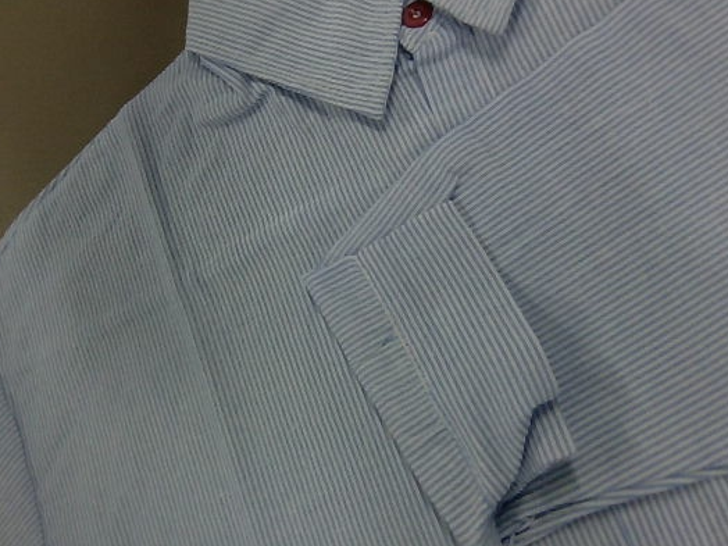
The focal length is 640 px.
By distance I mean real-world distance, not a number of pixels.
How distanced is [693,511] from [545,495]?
47 mm

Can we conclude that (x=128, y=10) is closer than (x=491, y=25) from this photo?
No

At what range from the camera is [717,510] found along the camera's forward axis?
0.209 metres

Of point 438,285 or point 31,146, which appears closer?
point 438,285

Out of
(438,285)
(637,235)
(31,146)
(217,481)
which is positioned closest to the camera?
(637,235)

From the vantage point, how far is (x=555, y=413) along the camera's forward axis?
219mm

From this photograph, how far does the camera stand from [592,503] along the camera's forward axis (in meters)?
0.221

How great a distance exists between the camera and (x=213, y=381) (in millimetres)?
277

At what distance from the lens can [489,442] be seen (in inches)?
8.83

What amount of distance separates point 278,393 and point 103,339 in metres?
0.095

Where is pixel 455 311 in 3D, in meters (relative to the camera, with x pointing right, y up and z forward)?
(0.034, -0.015, 0.241)

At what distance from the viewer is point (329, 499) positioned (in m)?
0.255

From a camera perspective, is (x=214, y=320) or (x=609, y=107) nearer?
(x=609, y=107)

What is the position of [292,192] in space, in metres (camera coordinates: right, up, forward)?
(-0.031, 0.035, 0.277)

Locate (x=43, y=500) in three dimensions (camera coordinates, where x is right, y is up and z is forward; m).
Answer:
(-0.151, -0.107, 0.303)

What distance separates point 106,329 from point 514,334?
0.619 feet

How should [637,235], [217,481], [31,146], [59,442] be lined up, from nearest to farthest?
[637,235] → [217,481] → [59,442] → [31,146]

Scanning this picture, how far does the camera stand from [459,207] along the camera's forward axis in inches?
9.84

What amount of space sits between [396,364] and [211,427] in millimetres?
89

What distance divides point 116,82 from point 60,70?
0.038 meters

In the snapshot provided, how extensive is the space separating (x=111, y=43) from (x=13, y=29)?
7.1cm

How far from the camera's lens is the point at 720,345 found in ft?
0.698

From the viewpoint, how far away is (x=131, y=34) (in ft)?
1.037
